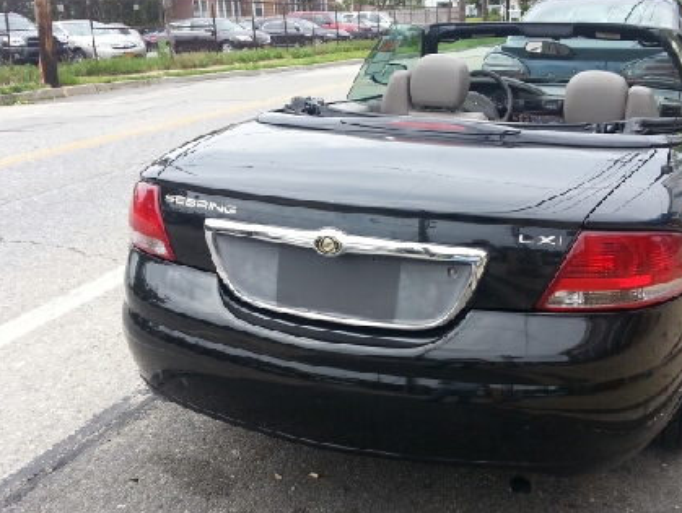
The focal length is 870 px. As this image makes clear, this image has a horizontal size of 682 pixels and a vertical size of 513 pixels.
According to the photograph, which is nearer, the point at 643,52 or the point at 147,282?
the point at 147,282

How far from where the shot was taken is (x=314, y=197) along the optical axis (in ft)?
7.84

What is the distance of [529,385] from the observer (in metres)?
2.15

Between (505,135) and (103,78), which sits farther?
(103,78)

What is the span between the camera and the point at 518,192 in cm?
229

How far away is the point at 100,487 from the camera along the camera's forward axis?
295cm

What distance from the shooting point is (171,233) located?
8.68ft

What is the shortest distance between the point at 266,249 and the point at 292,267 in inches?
4.0

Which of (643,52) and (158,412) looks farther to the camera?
(643,52)

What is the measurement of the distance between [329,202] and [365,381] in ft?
1.61

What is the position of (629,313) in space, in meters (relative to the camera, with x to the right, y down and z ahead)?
(0.74, 0.15, 2.19)

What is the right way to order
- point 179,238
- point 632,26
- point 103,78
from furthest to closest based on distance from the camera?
point 103,78, point 632,26, point 179,238

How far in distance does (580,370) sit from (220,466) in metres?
1.46

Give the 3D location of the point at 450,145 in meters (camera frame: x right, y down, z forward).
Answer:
(0.34, -0.34, 2.71)

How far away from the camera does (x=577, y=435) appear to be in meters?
2.22

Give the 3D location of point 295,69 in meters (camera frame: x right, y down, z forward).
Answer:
(-1.27, -5.25, 24.91)

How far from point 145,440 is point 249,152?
121 cm

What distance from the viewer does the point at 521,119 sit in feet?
13.6

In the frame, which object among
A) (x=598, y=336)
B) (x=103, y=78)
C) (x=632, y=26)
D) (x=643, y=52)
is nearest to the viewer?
(x=598, y=336)

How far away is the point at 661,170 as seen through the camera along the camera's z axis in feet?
8.08

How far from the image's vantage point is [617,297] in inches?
85.9

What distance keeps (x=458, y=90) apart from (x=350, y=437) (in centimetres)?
183

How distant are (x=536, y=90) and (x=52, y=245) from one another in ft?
11.0
